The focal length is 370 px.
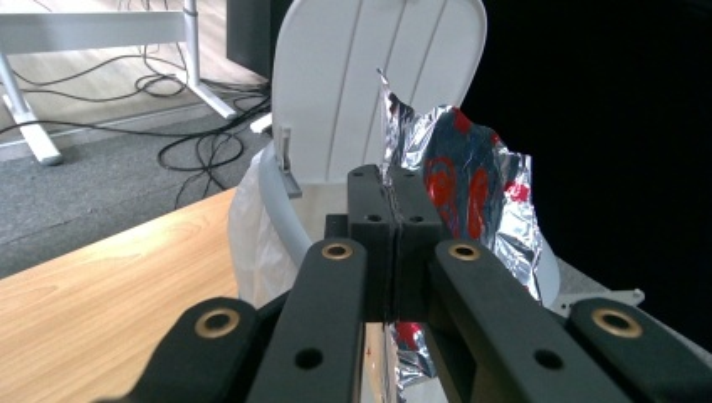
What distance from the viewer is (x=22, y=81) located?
1.627m

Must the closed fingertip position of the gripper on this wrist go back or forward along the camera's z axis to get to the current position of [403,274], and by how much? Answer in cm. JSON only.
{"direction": "back", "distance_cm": 1.8}

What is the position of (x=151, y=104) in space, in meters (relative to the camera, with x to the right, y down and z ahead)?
(-0.977, -0.464, 1.735)

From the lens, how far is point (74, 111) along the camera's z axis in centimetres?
156.5

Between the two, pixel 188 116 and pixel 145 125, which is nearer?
pixel 145 125

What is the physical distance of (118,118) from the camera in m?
1.599

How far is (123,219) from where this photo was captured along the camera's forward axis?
1224 millimetres

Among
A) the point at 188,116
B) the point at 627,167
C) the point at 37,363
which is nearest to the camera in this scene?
the point at 37,363

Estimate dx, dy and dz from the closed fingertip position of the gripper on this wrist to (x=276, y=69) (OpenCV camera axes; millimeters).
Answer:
(-52, -73, 106)

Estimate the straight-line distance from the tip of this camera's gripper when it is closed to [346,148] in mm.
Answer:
173

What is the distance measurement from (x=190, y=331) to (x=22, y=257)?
1366 millimetres

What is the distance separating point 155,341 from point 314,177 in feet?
0.870

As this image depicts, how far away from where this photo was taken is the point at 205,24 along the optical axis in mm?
2578

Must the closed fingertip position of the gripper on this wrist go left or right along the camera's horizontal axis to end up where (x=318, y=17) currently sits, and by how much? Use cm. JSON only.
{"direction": "left", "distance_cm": 2.6}

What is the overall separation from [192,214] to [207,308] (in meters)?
0.502

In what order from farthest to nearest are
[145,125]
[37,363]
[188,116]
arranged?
[188,116] → [145,125] → [37,363]

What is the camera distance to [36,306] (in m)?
0.378

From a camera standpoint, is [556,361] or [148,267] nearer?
[556,361]

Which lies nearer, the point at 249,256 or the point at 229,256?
the point at 249,256

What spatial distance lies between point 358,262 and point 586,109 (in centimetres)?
81.2

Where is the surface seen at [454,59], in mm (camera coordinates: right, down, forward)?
(74, -108, 275)

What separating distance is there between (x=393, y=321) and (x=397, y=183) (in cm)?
4.0

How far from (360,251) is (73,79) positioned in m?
2.221

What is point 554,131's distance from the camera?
0.774m

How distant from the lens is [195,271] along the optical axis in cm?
45.3

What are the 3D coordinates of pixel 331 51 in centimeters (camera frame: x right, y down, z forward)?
(-1.5, -9.2, 22.2)

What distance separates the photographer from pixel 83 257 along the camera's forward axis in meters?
0.430
